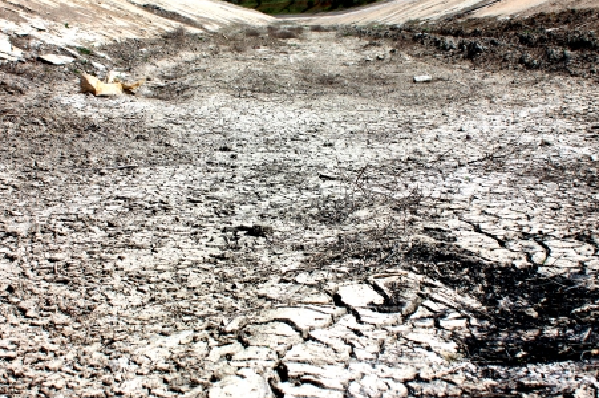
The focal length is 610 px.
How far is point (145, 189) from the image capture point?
4176 mm

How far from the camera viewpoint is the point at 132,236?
11.3ft

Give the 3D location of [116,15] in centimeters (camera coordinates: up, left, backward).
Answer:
(327, 326, -1059)

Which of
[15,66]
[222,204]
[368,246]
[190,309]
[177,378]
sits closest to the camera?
[177,378]

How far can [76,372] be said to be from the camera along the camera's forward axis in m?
2.28

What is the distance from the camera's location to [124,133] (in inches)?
211

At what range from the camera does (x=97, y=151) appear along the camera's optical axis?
16.0ft

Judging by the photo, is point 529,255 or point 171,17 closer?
point 529,255

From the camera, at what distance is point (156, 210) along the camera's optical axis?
12.5 feet

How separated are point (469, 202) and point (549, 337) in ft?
4.72

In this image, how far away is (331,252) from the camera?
3197mm

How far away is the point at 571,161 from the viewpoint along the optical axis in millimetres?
4344

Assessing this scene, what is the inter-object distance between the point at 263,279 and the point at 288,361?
2.32 ft

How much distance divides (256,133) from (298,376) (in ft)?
11.8

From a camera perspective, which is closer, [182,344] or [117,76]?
[182,344]

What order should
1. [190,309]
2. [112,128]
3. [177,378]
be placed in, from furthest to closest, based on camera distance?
[112,128], [190,309], [177,378]

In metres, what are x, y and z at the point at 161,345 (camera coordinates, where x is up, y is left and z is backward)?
(-0.59, 0.56, -2.44)

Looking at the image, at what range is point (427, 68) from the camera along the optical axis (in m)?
8.33

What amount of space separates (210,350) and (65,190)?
2217 mm

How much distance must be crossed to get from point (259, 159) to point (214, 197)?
871mm

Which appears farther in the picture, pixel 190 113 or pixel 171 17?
pixel 171 17

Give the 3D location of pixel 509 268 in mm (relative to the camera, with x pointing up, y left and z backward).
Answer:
(-326, -982, -2922)

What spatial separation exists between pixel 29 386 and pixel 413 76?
6610 millimetres
